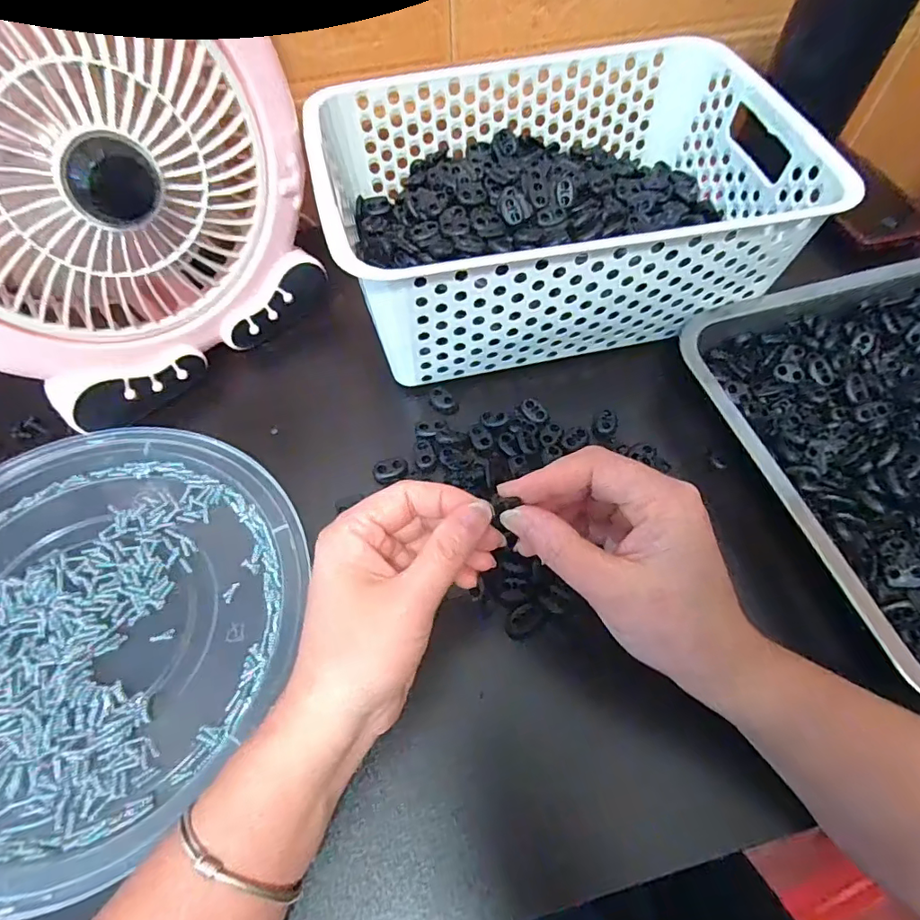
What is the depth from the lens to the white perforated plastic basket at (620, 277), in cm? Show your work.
Edges: (325, 245), (837, 149)
Physical size across the line of sight ≈ 37.9 cm
Size in pixels = √((837 − 325)² + (245 − 149)²) = 521 px
Focal length ≈ 530 px
Distance from the camera = focal length × physical size ÷ size in pixels = 530 × 37.9 ÷ 521 = 38.6 cm
